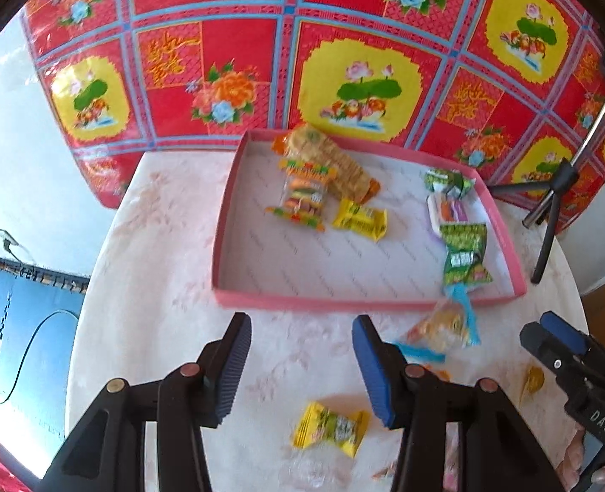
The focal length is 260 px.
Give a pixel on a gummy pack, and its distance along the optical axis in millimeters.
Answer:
[302,197], 209 millimeters

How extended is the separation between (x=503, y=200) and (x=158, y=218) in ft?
1.47

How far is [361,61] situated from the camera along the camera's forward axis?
0.617 feet

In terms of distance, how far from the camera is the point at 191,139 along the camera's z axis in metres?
0.26

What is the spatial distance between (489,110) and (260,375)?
334 mm

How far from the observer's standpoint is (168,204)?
21.8 centimetres

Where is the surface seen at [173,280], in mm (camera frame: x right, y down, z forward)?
(-99, 26, 182)

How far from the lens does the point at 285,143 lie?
8.88 inches

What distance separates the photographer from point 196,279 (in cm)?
18.5

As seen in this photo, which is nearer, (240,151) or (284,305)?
(284,305)

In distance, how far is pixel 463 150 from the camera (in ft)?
0.84

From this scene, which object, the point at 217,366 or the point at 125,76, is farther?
the point at 125,76

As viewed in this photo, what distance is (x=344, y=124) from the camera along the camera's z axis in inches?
9.78

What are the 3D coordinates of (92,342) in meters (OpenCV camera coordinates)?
(-0.164, 0.074, 0.144)

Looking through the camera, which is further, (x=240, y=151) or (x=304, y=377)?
(x=240, y=151)

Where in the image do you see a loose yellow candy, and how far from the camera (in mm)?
(332, 428), 125 mm

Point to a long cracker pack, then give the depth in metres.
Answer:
[332,158], 0.231 metres

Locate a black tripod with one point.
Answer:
(553,201)

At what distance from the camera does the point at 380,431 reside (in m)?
0.14

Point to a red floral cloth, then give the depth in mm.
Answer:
[353,48], 177 mm

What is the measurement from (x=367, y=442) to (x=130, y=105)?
0.38 m

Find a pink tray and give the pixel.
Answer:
(353, 303)

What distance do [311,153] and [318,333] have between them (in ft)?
0.49
